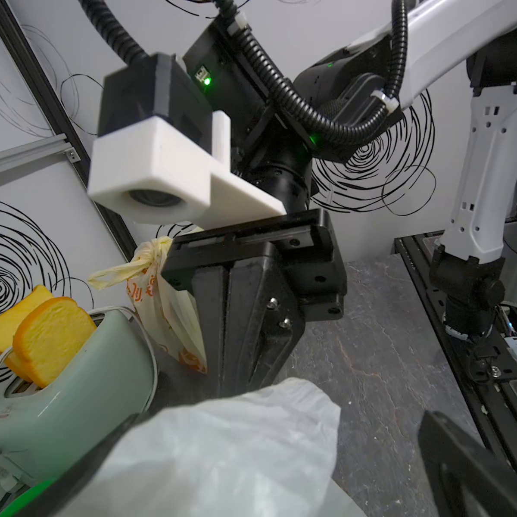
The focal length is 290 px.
For the plastic bag at pixel <167, 309>, what's the left/right correction for the gripper? Reply in plain English. 19.2 cm to the left, approximately.
